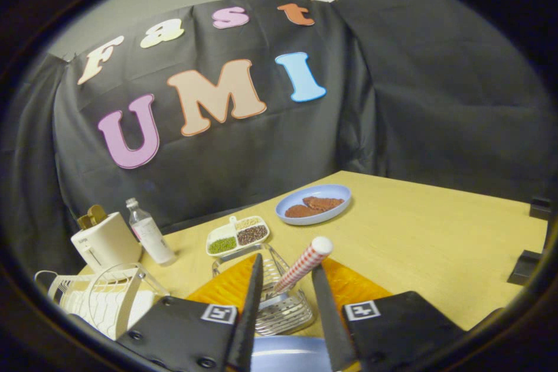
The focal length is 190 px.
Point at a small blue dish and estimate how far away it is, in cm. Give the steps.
Position in the image: (332, 190)
Opposite edges: (277, 214), (351, 195)
Span in the image = sqrt((351 - 277)^2 + (214 - 195)^2) = 76 px
True span: about 20.3 cm
Distance from the camera = focal length * true span / span in the image = 190 * 20.3 / 76 = 50.8 cm
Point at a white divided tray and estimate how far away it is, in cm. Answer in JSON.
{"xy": [234, 228], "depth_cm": 48.6}
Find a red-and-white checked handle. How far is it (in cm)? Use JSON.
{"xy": [319, 249], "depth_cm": 9.8}
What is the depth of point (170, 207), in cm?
71.7
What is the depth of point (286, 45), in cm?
73.2
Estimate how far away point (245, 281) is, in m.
0.102
